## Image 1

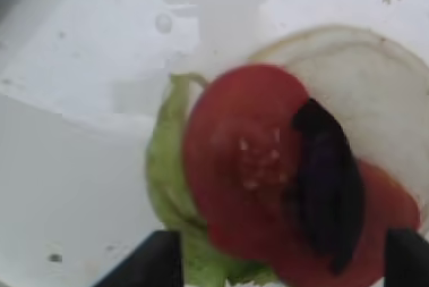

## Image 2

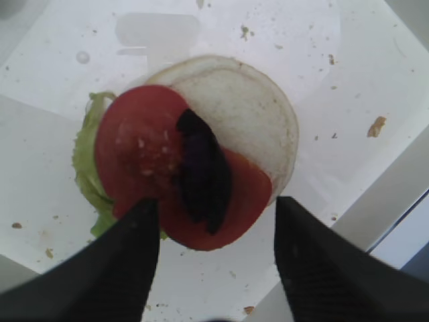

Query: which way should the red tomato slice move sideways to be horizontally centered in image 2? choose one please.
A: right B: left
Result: A
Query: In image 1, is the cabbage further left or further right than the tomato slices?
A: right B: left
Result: A
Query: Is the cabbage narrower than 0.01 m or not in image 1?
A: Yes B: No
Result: B
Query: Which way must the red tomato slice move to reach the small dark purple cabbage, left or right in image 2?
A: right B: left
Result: A
